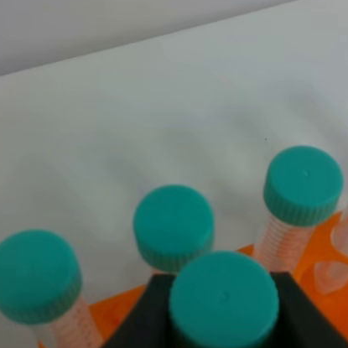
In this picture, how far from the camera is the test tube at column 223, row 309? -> 89 millimetres, roughly.
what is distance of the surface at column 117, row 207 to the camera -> Approximately 281 millimetres.
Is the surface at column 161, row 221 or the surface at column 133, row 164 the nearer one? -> The surface at column 161, row 221 is nearer the lens.
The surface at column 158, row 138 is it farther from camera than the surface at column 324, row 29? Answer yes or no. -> no
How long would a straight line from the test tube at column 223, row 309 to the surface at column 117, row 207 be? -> 196 millimetres or so.
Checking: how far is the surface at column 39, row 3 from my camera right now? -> That's 330 millimetres.
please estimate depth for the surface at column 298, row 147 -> It's roughly 139 millimetres from the lens.
